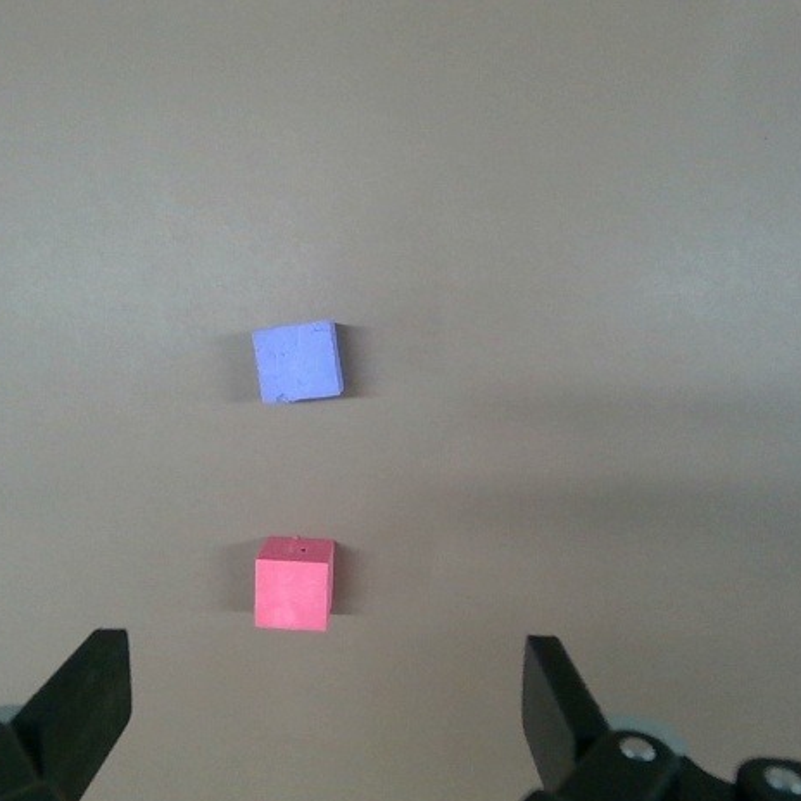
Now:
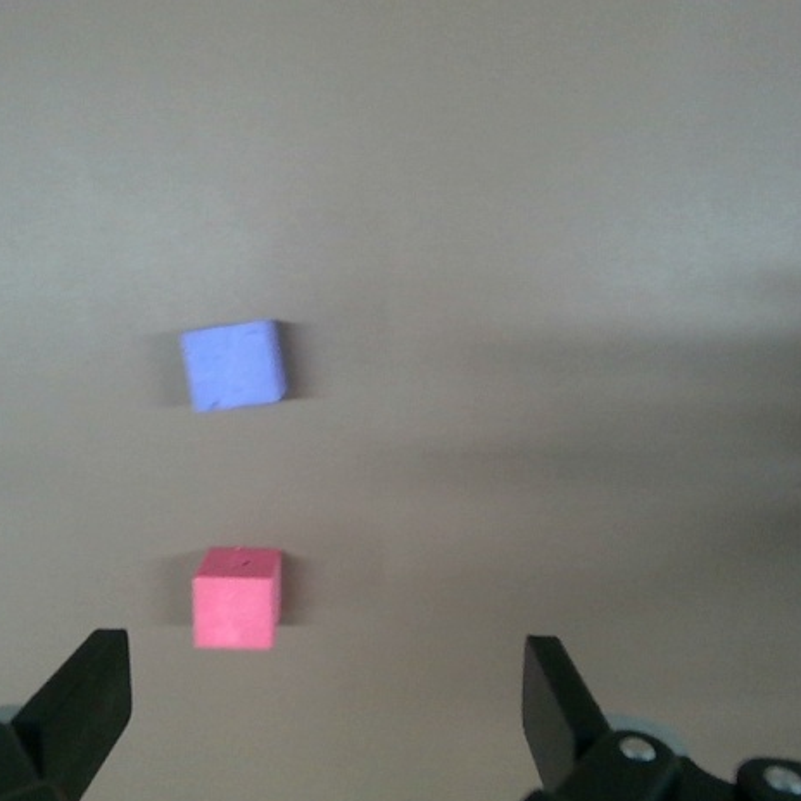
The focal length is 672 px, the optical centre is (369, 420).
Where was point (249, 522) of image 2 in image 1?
[306, 512]
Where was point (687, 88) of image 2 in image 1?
[724, 111]
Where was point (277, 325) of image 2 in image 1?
[338, 327]
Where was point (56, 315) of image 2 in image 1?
[137, 316]
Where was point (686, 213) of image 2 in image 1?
[724, 226]
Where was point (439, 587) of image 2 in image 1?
[485, 581]
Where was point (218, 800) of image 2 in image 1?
[268, 784]
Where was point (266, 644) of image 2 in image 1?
[321, 626]
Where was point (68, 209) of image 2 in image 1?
[152, 221]
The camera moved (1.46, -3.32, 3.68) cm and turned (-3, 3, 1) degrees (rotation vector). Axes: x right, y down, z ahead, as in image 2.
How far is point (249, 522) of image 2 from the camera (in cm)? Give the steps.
In image 1: (306, 512)
Lens distortion: small
With the camera's turn undone = (306, 512) rotated by (3, -3, -1) degrees = (272, 478)
Disparity in y = 478 - 522 = -44 px
Pixels from centre = 478 - 420 = 58 px
Depth = (focal length * move down - pixels from centre * move ahead) / disparity = (672 * (-3.32) - 58 * 3.68) / (-44) = (-2231.04 - 213.44) / (-44) = -2444.48 / (-44) = 55.6 cm
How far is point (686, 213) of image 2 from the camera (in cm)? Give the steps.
In image 1: (724, 226)
Lens distortion: small
With the camera's turn undone = (724, 226) rotated by (3, -3, -1) degrees = (682, 187)
Disparity in y = 187 - 213 = -26 px
Pixels from centre = 187 - 420 = -233 px
Depth = (focal length * move down - pixels from centre * move ahead) / disparity = (672 * (-3.32) - (-233) * 3.68) / (-26) = (-2231.04 - (-857.44)) / (-26) = -1373.6 / (-26) = 52.8 cm
